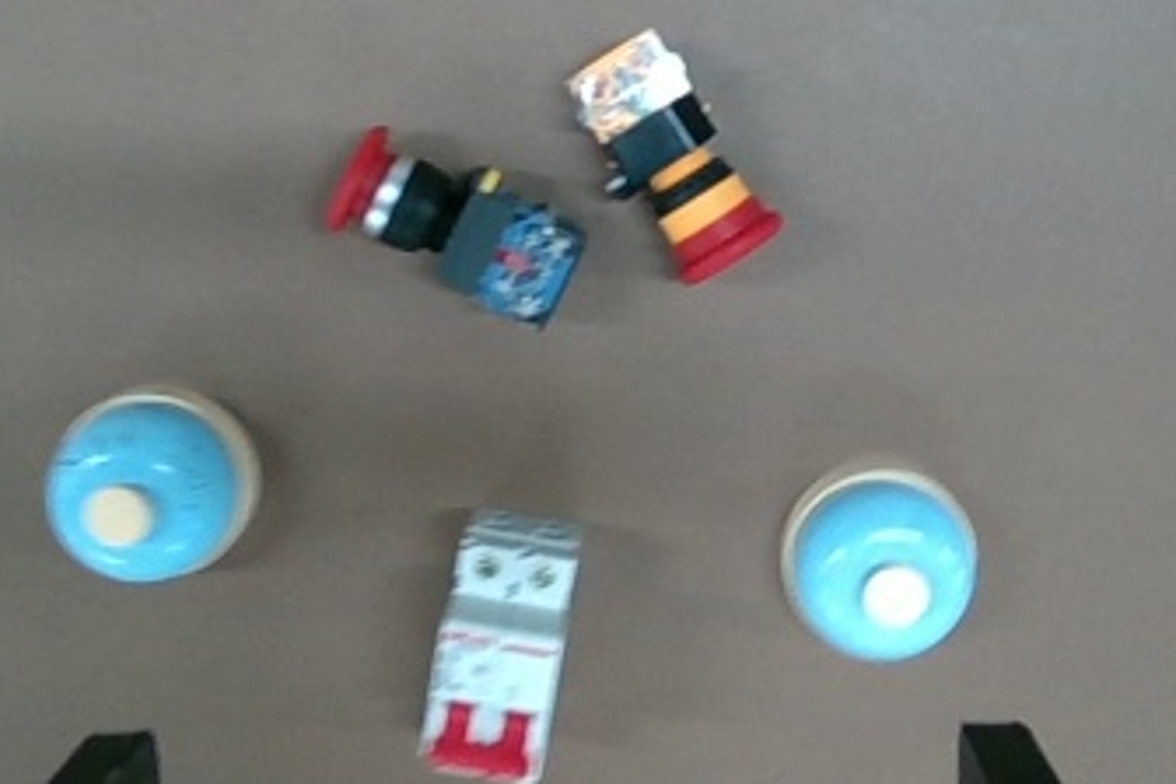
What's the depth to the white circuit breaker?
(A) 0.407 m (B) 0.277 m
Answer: (A) 0.407 m
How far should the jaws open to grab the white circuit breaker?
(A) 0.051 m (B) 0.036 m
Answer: (B) 0.036 m
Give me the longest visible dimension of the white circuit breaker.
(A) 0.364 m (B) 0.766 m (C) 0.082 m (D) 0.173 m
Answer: (C) 0.082 m
